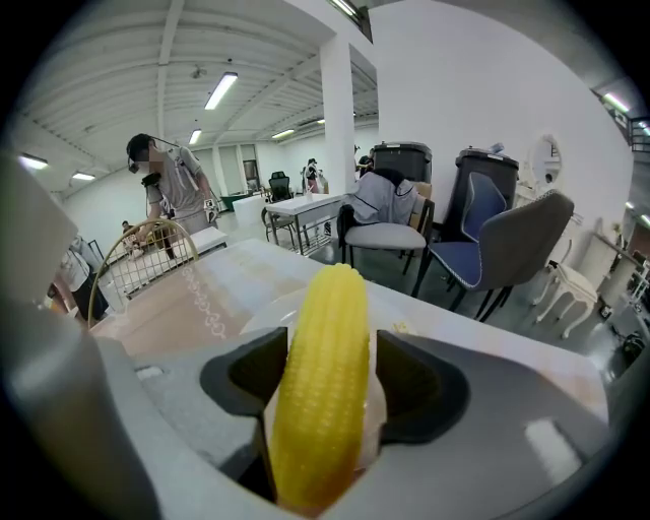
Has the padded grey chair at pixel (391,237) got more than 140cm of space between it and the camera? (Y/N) N
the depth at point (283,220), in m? 2.148m
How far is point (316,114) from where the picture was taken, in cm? 345.1cm
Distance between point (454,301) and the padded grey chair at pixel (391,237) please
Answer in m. 0.434m
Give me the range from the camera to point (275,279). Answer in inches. 8.2in
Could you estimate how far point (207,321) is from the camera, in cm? 14.6cm
